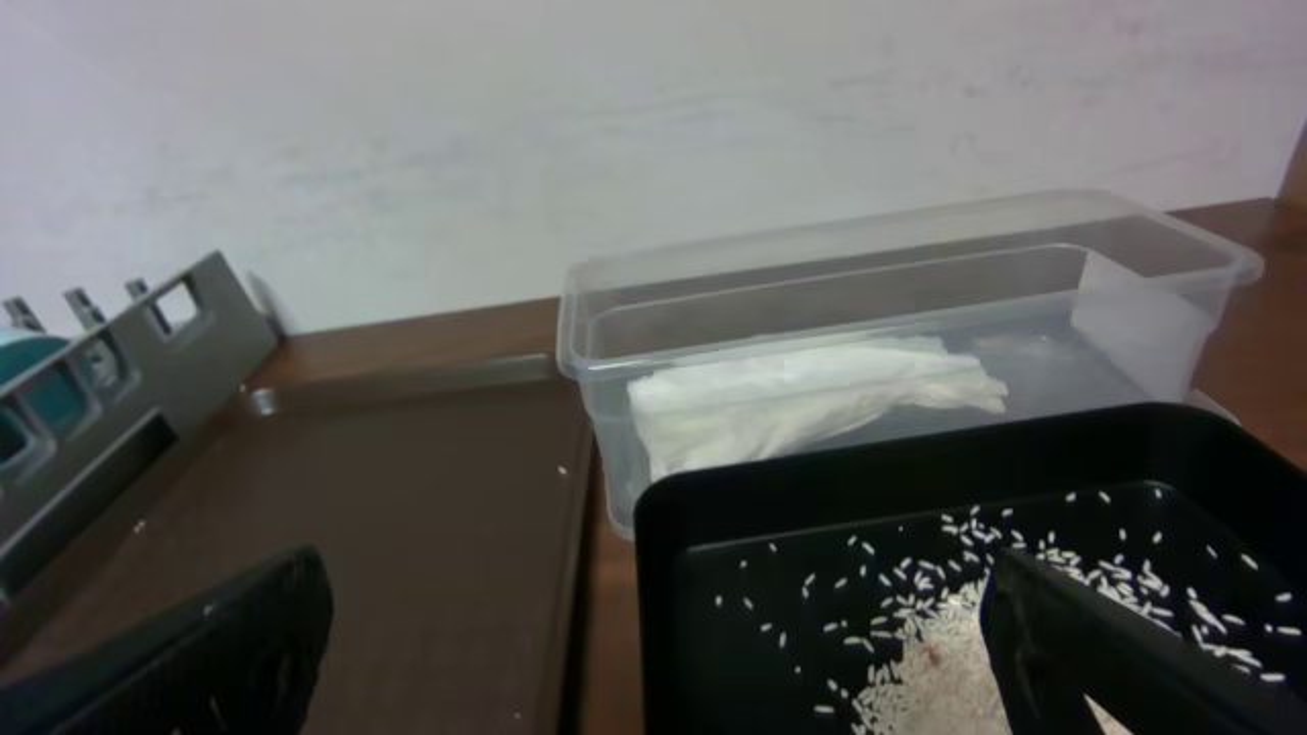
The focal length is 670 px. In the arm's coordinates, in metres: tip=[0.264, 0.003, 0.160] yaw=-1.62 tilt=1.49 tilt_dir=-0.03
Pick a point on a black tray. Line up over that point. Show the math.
Black tray: at (1195, 480)
Going straight down, the gripper lands: below the picture
Gap right in the picture: about 0.227 m
Gap up in the picture: about 0.178 m
Picture right, in the arm's axes = (cos(yaw), sin(yaw)) = (cos(-1.62), sin(-1.62)) = (-0.049, -0.999)
Picture up, in the arm's axes = (-sin(yaw), cos(yaw)) = (0.999, -0.049)
Move = gap right * picture right + gap up * picture up = 0.227 * (-0.049, -0.999) + 0.178 * (0.999, -0.049) = (0.167, -0.235) m
Goal = tip + move = (0.264, 0.003) + (0.167, -0.235) = (0.431, -0.232) m
Length of the move = sqrt(0.167^2 + (-0.235)^2) = 0.288 m
Lined up before moving (within 0.02 m)? 0.288 >= 0.02, so no
